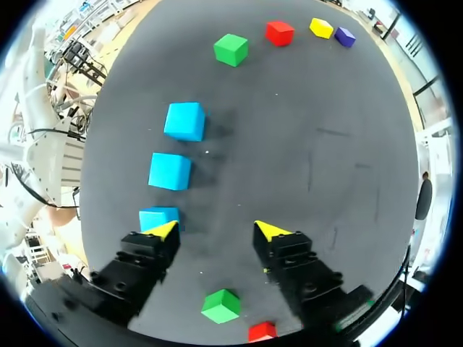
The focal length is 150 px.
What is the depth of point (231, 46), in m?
0.13
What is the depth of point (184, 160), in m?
0.13
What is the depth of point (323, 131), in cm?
14.1
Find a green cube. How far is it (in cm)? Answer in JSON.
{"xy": [230, 48], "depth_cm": 13.2}
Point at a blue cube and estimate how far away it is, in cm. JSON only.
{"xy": [169, 171], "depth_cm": 12.5}
